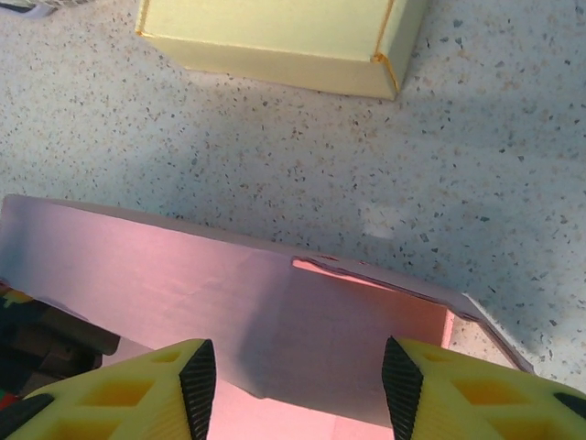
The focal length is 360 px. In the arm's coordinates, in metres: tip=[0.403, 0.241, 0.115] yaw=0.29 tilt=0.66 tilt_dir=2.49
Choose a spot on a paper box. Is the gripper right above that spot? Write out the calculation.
Paper box: pixel (336, 46)
Spot straight below the gripper: (310, 349)
Offset right in the picture ≈ -0.006 m, after correcting for the viewing angle (in raw pixels, the point is right of the landing spot)
Offset up in the picture ≈ 0.115 m
Picture right, in the arm's axes = (cos(yaw), sin(yaw)) = (cos(0.29), sin(0.29)) = (0.958, 0.286)
Picture up, in the arm's axes = (-sin(yaw), cos(yaw)) = (-0.286, 0.958)
Move = offset right × picture right + offset up × picture up = -0.006 × (0.958, 0.286) + 0.115 × (-0.286, 0.958) = (-0.039, 0.108) m
New position = tip + move = (0.403, 0.241) + (-0.039, 0.108) = (0.364, 0.349) m
Distance to move = √((-0.039)² + 0.108²) = 0.115 m
Lined up (within 0.02 m)? 0.115 ≥ 0.02, so no
